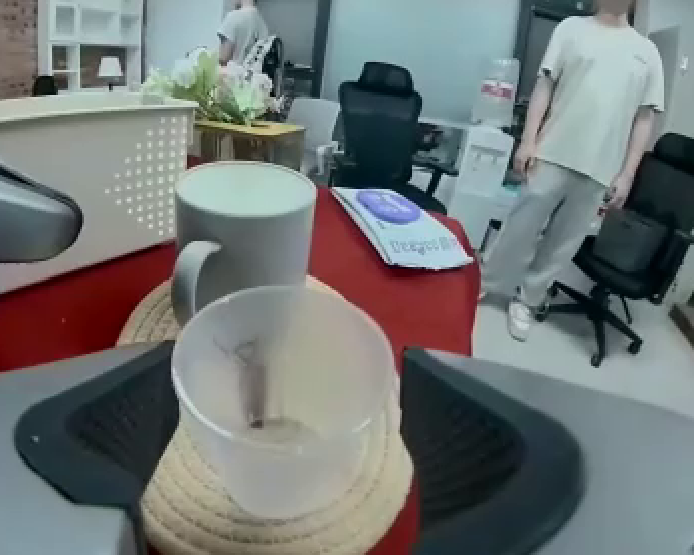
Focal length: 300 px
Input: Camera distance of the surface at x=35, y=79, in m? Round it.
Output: approximately 1.35 m
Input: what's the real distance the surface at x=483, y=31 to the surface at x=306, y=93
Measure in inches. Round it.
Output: approximately 65 in
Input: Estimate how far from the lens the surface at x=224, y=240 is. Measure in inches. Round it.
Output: approximately 5 in
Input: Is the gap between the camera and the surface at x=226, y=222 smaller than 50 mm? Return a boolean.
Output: false
